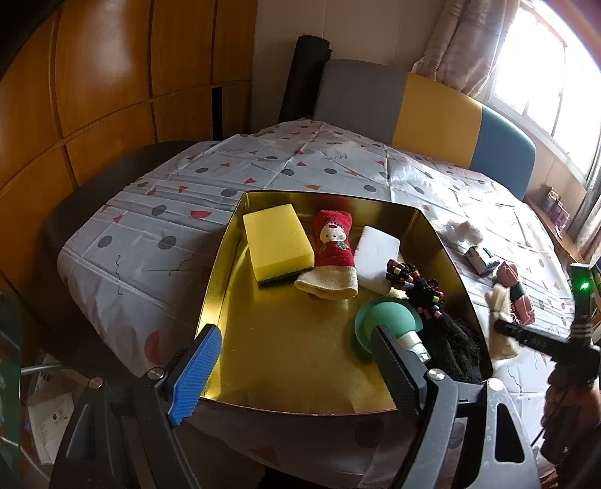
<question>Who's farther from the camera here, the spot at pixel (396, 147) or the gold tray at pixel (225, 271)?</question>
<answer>The spot at pixel (396, 147).</answer>
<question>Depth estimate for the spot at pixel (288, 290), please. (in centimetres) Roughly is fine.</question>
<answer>26 centimetres.</answer>
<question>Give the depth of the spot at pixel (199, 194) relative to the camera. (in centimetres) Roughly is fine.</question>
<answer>39 centimetres.</answer>
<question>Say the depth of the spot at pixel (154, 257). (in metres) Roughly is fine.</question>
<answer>0.28 metres.</answer>
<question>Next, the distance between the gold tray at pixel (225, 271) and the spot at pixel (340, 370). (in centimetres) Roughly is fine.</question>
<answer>16 centimetres.</answer>
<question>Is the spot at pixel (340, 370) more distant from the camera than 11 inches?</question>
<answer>Nope.</answer>
